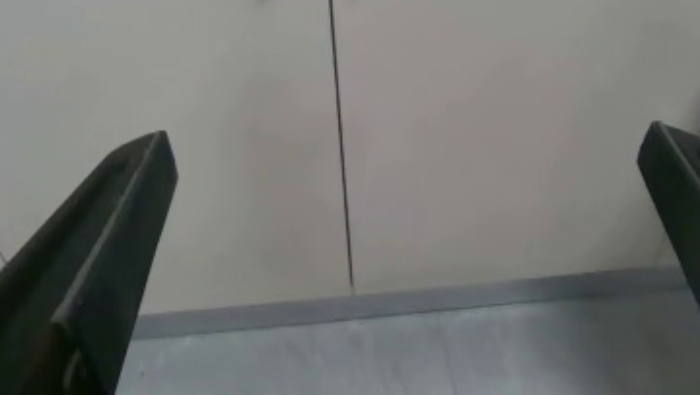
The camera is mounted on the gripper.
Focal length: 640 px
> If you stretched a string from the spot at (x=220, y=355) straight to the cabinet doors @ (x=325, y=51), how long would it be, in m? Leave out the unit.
0.510
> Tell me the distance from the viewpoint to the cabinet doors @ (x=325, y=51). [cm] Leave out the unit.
61.7
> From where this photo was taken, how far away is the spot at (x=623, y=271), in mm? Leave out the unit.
947
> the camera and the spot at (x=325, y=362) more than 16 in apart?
Yes
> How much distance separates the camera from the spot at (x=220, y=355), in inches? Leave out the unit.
36.5
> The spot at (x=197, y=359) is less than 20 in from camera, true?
No
